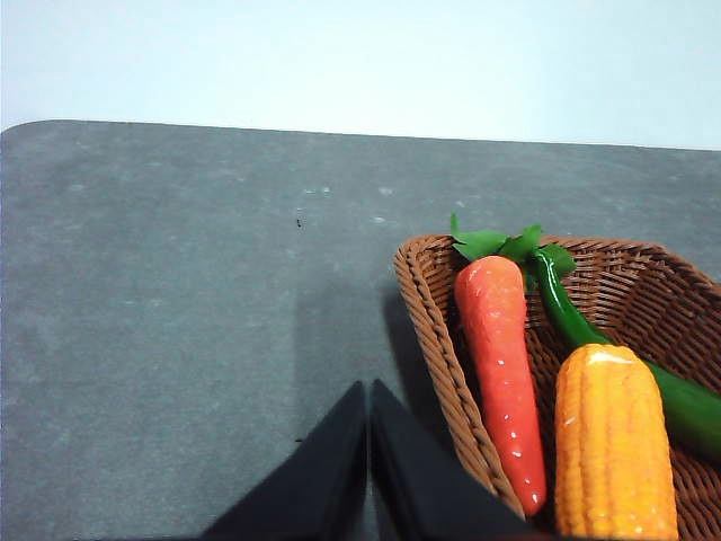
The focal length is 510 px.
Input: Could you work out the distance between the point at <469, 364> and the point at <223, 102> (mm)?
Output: 550 millimeters
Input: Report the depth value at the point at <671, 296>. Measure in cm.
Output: 33.5 centimeters
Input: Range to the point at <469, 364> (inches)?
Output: 11.3 inches
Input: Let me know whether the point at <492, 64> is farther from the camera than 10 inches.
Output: yes
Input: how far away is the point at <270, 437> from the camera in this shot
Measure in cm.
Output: 26.8 centimeters
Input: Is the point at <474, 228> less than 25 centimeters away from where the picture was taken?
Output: no
